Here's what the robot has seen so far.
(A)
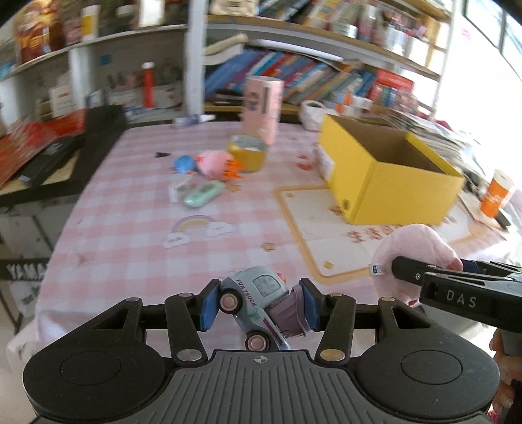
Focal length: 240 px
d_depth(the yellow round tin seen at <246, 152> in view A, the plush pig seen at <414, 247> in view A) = 25.4 cm
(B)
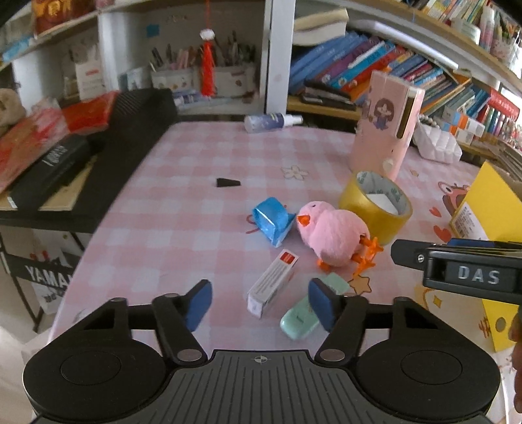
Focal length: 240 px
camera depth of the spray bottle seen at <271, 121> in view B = 42.7 cm
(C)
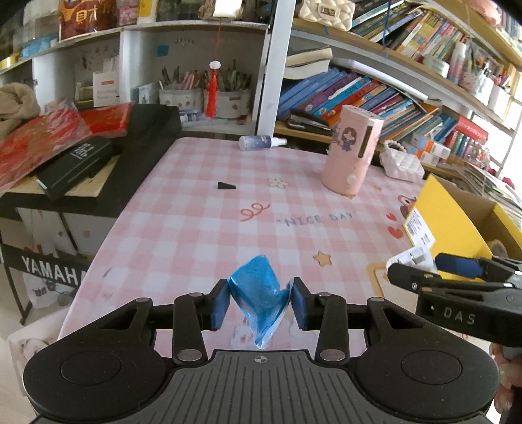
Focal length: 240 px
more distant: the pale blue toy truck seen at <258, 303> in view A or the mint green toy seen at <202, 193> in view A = the mint green toy
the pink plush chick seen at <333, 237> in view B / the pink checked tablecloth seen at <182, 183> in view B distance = 21.1 cm
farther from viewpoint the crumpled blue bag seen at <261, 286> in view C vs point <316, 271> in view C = point <316, 271> in view C
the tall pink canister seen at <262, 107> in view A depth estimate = 49.2 cm
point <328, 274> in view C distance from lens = 29.8 cm
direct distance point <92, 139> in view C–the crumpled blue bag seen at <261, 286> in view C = 45.3 cm
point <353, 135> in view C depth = 38.4 cm
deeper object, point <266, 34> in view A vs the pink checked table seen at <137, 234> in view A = point <266, 34> in view A
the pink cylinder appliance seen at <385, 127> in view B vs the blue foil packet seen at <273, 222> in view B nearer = the blue foil packet
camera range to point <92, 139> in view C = 37.1 cm
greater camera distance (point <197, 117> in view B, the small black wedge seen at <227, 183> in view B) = point <197, 117> in view B
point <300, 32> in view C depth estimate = 48.7 cm
